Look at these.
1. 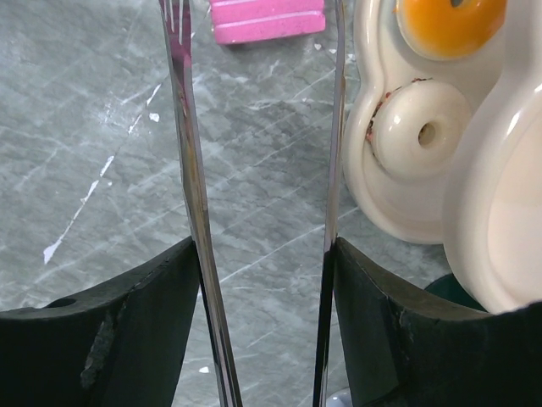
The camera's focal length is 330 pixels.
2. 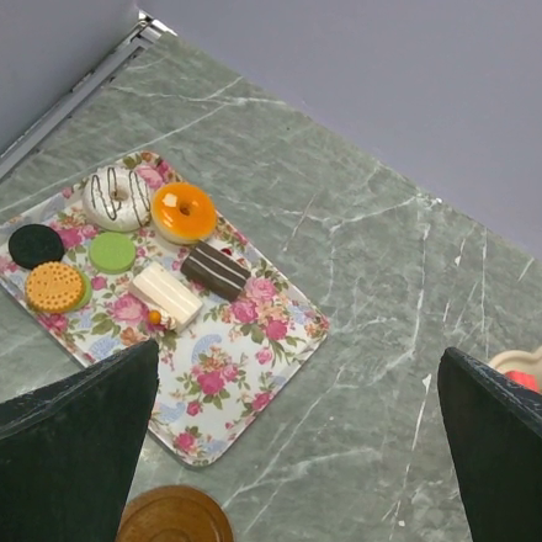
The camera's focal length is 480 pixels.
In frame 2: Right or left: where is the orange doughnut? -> left
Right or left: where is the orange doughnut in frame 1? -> right
